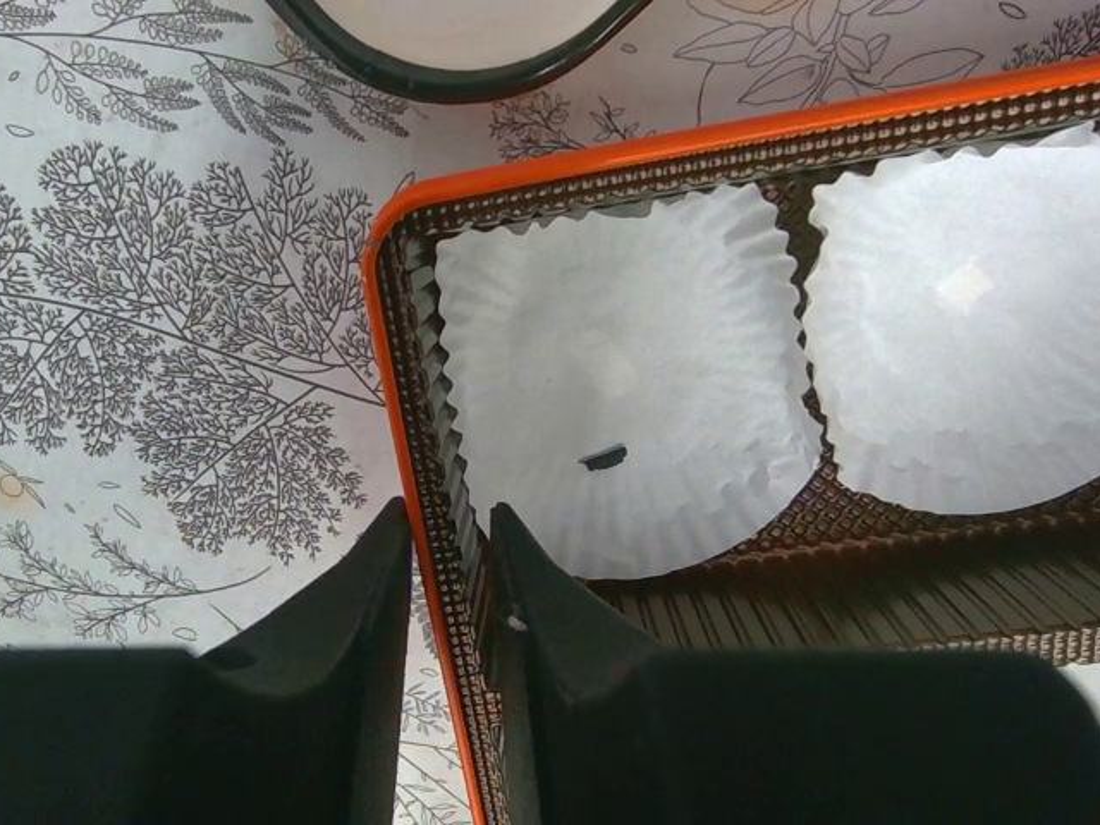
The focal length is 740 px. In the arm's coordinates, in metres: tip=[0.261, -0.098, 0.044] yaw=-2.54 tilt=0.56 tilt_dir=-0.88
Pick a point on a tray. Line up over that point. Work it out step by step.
Tray: pixel (1051, 580)
Going straight down, the gripper lands at: (455, 505)
Error right in the picture ≈ 0.135 m
Error up in the picture ≈ -0.021 m
Picture right, in the arm's axes = (cos(yaw), sin(yaw)) = (cos(-2.54), sin(-2.54)) = (-0.824, -0.566)
Picture up, in the arm's axes = (-sin(yaw), cos(yaw)) = (0.566, -0.824)
Move = error right × picture right + error up × picture up = 0.135 × (-0.824, -0.566) + (-0.021) × (0.566, -0.824) = (-0.123, -0.059) m
Goal = tip + move = (0.261, -0.098) + (-0.123, -0.059) = (0.138, -0.157) m
Distance to move = √((-0.123)² + (-0.059)²) = 0.136 m
Lined up already (within 0.02 m)? 0.136 ≥ 0.02, so no
